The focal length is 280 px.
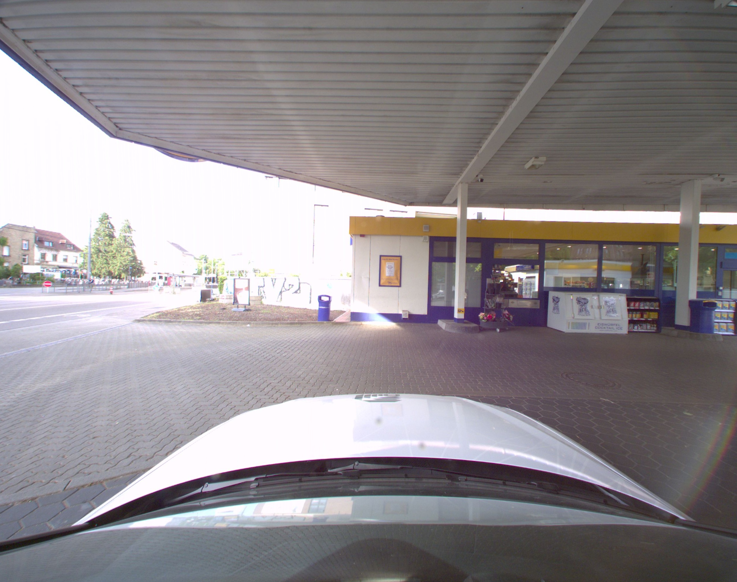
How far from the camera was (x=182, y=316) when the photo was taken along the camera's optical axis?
11389mm

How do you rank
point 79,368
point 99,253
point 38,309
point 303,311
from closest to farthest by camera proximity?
point 79,368
point 303,311
point 38,309
point 99,253

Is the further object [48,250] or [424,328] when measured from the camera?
[48,250]

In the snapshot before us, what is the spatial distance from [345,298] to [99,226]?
259 feet

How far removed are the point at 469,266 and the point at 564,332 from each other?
3.36 meters

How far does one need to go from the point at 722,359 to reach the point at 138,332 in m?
15.3

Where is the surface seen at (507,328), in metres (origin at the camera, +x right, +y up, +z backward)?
(4.10, -1.17, -8.41)

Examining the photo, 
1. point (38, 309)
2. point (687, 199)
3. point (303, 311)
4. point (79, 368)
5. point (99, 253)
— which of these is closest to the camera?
point (79, 368)

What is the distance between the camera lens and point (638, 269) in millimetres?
13513

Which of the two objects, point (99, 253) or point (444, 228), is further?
point (99, 253)

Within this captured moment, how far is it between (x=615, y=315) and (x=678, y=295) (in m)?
2.24

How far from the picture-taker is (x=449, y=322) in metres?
8.50

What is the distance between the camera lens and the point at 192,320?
10.3 m

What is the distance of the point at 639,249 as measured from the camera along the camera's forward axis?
10.5m

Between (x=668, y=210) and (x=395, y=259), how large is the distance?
35.2 feet

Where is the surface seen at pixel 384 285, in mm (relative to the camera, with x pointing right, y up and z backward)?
(383, 125, -9377)

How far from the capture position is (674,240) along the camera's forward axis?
8910 mm

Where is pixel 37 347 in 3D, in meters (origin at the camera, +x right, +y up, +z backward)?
(-8.52, -1.46, -6.99)

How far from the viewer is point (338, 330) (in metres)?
8.33

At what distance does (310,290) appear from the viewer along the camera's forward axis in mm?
15822

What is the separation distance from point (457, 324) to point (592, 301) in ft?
13.8

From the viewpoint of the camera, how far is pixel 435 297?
30.8 feet

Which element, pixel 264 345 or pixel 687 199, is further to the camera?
pixel 687 199
